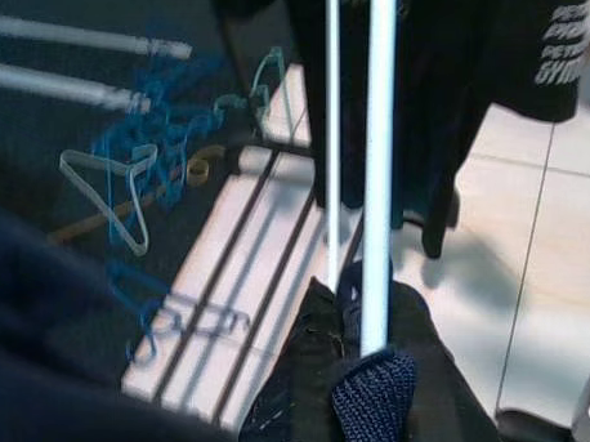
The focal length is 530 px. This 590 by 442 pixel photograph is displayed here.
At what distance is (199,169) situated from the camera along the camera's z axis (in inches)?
44.16

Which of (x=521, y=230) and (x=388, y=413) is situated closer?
(x=388, y=413)

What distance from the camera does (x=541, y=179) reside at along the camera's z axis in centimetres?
106.2

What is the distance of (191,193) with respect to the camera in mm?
1091

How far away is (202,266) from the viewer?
100.5 centimetres

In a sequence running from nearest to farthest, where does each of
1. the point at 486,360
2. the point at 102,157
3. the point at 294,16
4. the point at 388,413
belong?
the point at 388,413 → the point at 294,16 → the point at 486,360 → the point at 102,157

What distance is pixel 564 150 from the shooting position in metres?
1.094

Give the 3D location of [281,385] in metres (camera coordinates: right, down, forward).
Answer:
(-0.002, 0.023, 0.069)

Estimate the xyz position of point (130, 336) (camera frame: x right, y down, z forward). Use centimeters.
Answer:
(-30.3, 21.4, 93.9)

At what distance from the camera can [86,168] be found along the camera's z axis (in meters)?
1.155

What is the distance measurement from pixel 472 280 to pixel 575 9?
56.9cm

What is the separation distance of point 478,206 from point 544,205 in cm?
12.7

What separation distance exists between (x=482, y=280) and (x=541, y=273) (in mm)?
108

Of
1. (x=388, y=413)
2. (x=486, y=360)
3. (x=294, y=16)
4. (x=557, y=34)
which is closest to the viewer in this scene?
(x=388, y=413)

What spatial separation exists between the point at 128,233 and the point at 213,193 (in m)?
0.191

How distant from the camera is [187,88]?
1259mm

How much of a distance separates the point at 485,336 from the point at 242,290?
1.458 feet

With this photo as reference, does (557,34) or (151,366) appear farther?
(151,366)

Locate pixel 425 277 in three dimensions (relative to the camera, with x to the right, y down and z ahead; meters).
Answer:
(0.244, 0.107, 0.967)

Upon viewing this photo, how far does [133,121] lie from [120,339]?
52.8 centimetres

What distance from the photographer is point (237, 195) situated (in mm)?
1088

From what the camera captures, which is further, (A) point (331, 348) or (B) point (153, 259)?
(B) point (153, 259)

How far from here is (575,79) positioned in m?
0.519
